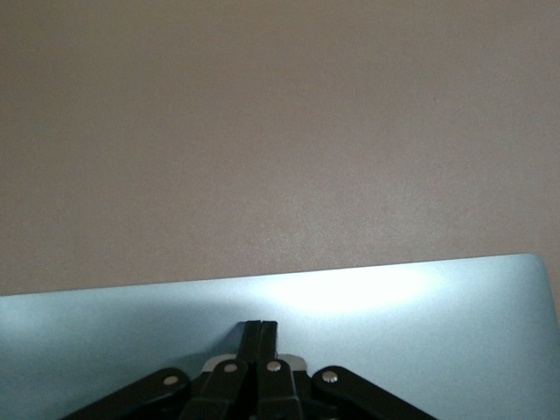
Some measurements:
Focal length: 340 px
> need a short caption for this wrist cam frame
Black gripper over a shiny silver panel, beige surface behind
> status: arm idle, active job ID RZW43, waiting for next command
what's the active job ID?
RZW43
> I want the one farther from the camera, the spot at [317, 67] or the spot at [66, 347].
The spot at [317, 67] lies farther out.
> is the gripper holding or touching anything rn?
Nothing is clearly held, but the black fingers are in front of a flat silvery panel and I can't tell if they touch it.
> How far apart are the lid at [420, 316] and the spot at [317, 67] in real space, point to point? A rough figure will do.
Roughly 6 in.
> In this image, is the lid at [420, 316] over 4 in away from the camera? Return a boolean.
True
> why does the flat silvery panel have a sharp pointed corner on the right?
it doesn't, that corner is rounded
